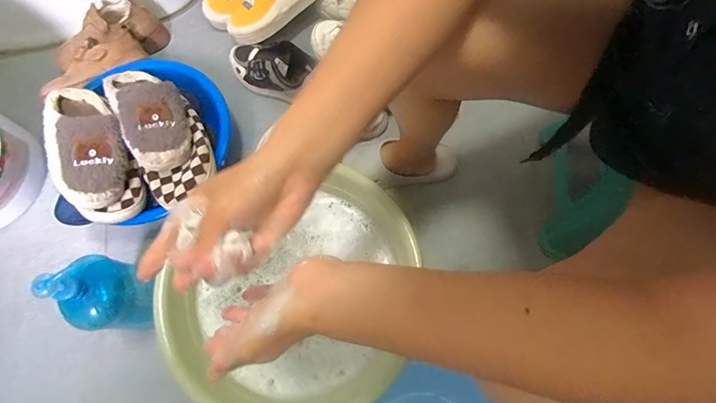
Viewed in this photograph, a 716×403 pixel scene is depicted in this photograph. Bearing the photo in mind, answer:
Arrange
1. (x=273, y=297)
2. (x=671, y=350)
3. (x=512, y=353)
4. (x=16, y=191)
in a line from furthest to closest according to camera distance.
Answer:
1. (x=16, y=191)
2. (x=273, y=297)
3. (x=512, y=353)
4. (x=671, y=350)

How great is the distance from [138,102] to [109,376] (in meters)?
0.50

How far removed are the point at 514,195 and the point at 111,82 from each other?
0.80m

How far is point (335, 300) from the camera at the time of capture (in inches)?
9.91

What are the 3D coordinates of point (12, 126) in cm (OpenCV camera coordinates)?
(-68.5, -14.8, 75.3)

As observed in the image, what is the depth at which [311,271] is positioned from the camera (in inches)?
10.65

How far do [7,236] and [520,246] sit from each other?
1.00 meters

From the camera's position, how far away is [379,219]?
64.1 cm

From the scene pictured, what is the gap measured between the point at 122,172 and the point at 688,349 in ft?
2.40

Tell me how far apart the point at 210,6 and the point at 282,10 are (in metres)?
0.19

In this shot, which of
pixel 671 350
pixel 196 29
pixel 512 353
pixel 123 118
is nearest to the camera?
pixel 671 350

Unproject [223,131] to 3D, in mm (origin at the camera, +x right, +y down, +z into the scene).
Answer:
(-261, -137, 736)

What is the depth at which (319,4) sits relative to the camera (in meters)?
0.86

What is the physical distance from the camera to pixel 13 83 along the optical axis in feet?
3.08

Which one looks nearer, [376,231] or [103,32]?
[376,231]

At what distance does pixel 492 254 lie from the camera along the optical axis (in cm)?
72.0

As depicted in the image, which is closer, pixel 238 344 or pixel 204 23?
pixel 238 344

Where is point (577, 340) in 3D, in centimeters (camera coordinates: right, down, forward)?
(12.4, 7.8, 21.4)

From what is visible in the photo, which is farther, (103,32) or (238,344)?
(103,32)

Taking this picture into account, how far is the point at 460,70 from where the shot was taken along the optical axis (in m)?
0.38

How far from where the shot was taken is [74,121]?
637 millimetres

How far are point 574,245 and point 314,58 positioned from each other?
24.24 inches

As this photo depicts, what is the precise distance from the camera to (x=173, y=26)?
0.89 m
